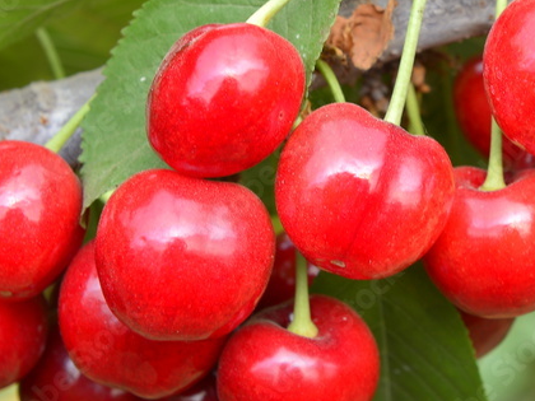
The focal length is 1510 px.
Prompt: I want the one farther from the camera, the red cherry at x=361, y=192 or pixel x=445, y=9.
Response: Pixel x=445, y=9

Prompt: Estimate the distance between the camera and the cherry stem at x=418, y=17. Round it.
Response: 22 centimetres

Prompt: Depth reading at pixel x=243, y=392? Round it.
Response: 22 centimetres

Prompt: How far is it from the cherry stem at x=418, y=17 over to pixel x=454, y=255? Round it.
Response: 3 centimetres

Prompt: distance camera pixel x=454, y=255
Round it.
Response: 22 centimetres

